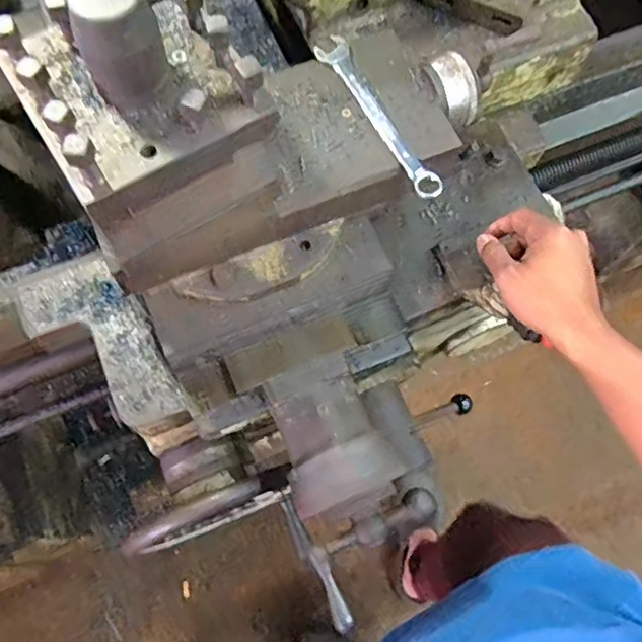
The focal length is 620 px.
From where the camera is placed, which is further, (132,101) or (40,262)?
(40,262)

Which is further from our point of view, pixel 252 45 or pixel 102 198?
pixel 252 45

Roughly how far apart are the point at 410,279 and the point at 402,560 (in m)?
0.91

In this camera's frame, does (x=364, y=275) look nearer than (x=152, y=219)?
No

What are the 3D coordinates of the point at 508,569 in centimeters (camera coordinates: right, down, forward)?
(20.0, 26.4, 66.8)

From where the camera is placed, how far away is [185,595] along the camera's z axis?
1.35 m

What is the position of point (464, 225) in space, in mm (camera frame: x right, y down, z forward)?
(147, -99, 635)

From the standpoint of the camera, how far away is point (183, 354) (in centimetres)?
54.1

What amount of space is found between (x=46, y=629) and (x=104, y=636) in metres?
0.12

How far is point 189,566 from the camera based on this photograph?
1.37 metres

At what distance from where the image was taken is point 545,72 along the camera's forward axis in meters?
0.71

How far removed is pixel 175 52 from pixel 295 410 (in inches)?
12.10

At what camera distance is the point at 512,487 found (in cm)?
142.0

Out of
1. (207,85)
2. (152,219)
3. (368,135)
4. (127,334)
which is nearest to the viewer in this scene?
(207,85)

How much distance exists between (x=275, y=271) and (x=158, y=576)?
106.4 centimetres

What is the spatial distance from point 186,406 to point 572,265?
0.36m

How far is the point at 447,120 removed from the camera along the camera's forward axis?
0.53 metres

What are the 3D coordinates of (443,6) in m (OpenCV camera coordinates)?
(0.133, -0.342, 0.661)

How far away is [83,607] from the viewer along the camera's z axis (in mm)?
1319

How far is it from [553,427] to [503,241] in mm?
933

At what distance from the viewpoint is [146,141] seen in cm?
38.6

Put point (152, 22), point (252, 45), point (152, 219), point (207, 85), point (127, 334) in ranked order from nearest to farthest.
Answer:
point (152, 22) → point (207, 85) → point (152, 219) → point (127, 334) → point (252, 45)

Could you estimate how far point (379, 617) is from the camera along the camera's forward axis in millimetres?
1336
